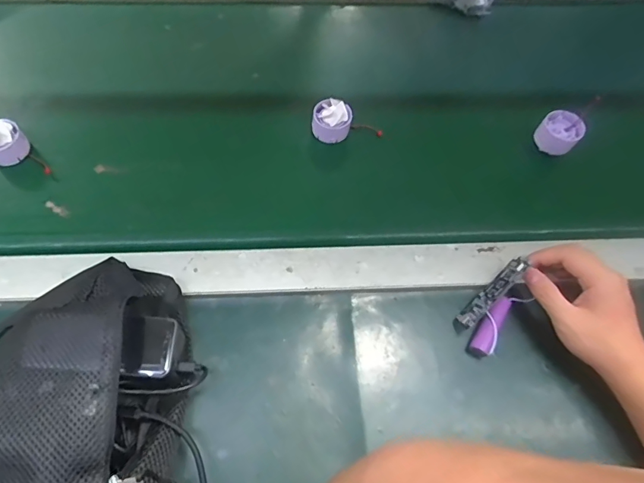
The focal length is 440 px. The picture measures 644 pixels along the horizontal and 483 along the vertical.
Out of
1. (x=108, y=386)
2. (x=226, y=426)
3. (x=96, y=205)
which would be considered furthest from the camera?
(x=96, y=205)

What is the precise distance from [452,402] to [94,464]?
1.026 feet

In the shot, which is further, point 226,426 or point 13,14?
point 13,14

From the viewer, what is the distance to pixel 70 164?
0.503 meters

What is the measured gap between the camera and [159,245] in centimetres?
47.3

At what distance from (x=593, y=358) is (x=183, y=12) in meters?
0.645

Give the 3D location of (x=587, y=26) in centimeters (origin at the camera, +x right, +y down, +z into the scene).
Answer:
(43.1, -35.0, 78.2)

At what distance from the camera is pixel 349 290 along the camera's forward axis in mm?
466

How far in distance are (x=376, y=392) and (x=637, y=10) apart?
74.6 centimetres

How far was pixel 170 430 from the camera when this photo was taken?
14.21 inches

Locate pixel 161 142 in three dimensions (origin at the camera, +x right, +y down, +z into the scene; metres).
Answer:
(-0.193, -0.116, 0.521)

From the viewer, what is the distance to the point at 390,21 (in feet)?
2.230

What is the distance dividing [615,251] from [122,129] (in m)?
0.582

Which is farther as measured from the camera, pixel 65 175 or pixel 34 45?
pixel 34 45

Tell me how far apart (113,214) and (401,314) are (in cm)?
33.2

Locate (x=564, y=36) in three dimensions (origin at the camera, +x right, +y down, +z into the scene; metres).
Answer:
(0.401, -0.340, 0.793)

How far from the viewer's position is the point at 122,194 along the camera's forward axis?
0.489 meters

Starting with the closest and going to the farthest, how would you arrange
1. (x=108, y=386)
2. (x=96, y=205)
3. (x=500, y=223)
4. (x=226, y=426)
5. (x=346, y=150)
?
(x=108, y=386)
(x=226, y=426)
(x=96, y=205)
(x=346, y=150)
(x=500, y=223)

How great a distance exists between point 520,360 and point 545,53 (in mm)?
595

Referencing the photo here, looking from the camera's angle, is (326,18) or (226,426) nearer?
(226,426)

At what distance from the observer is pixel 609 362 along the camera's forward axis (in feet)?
1.360

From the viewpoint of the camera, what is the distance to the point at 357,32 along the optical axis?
0.677 metres

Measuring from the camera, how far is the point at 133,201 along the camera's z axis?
488 millimetres
